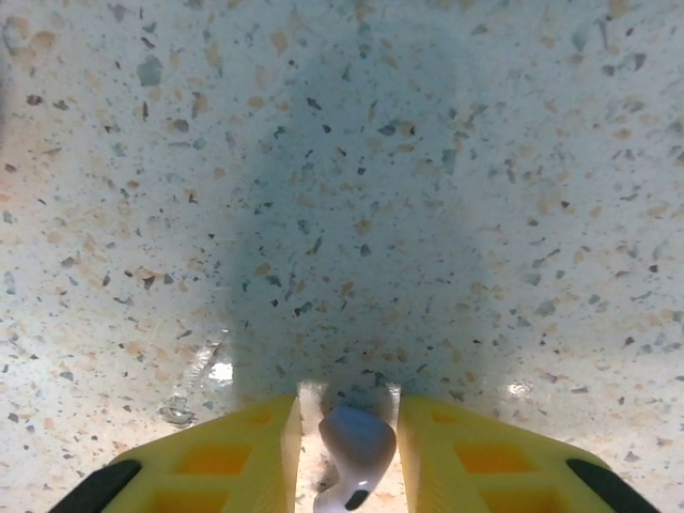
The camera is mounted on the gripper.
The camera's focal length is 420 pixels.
Operator: Tell me the distance between the camera and the pale purple earbud at (x=357, y=441). Give it in metres.
Robot: About 0.084 meters
Operator: How far does the camera sit from point (x=169, y=369)? Give it in metres.
Robot: About 0.091 meters
Operator: What's the distance from my viewpoint to point (x=81, y=33)? Give it in metres.
Robot: About 0.071 meters
Operator: I need to know which is nearer the camera, point (x=228, y=407) or point (x=440, y=467).
Robot: Point (x=440, y=467)
Operator: Guess how far point (x=562, y=70) is from the lens. Give it in metres.
Robot: About 0.069 meters
